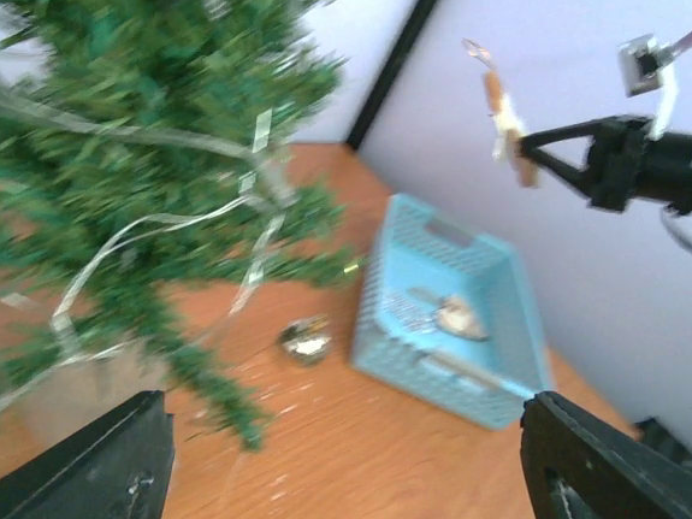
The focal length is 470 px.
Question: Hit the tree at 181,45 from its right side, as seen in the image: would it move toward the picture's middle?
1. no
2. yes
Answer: 1.

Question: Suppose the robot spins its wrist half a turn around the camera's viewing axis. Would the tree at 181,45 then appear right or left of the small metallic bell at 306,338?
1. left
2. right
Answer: 2.

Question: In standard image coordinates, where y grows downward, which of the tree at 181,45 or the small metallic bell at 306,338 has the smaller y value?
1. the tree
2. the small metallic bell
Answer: 1.

